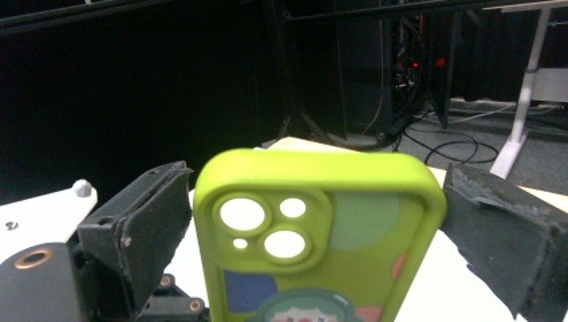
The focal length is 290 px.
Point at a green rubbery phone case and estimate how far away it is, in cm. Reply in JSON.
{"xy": [318, 222], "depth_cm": 8.4}
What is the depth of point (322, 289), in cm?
10.5
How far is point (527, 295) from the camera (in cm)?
6.4
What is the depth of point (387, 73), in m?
1.47
